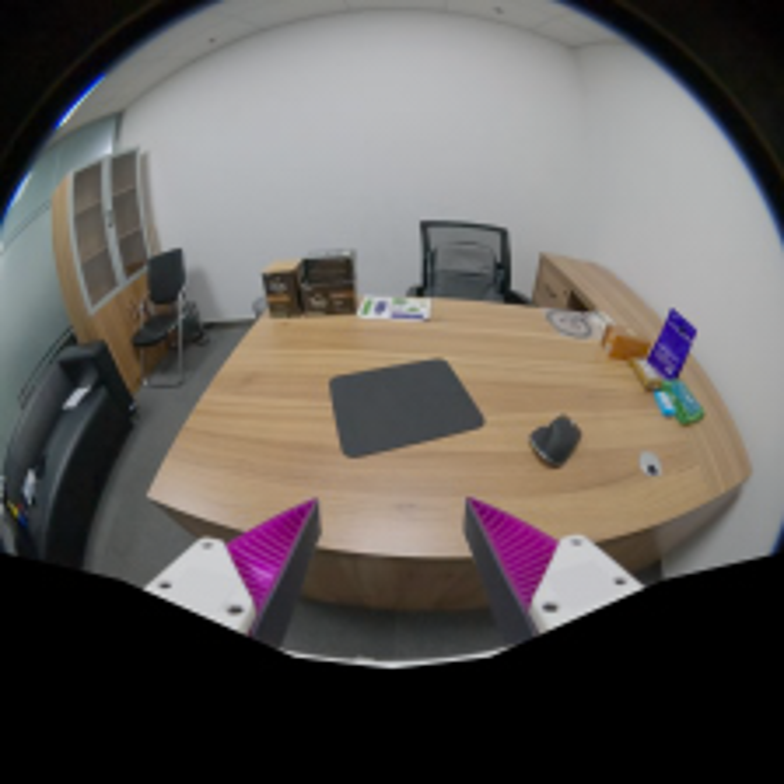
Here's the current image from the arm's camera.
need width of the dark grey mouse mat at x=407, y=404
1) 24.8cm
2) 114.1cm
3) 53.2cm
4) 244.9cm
1)
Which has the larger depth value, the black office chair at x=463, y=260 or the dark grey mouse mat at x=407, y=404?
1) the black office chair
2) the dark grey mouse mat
1)
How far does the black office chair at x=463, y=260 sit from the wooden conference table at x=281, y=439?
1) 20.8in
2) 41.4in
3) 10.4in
2)
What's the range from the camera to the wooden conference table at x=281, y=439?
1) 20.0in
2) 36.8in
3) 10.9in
1)
